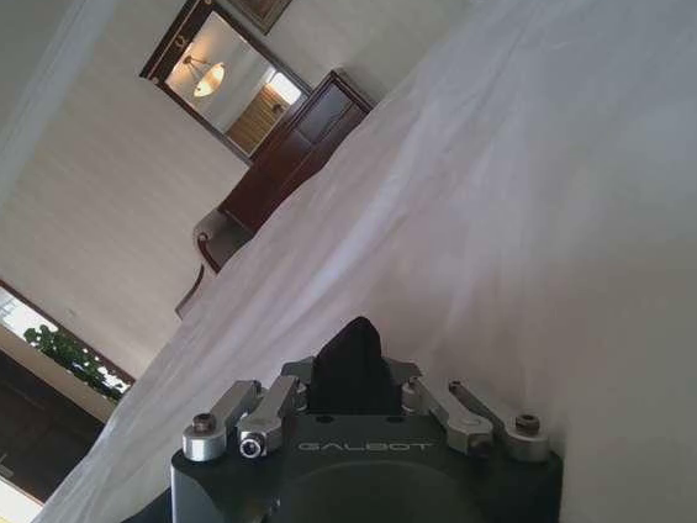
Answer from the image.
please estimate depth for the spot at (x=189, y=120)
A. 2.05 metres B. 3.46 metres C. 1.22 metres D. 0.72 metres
B

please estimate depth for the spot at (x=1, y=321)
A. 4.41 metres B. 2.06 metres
A

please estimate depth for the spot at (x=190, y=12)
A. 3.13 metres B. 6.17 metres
A

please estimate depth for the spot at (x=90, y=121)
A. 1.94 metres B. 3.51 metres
B

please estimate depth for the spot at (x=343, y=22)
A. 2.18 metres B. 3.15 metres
B

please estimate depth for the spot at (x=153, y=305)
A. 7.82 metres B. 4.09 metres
B

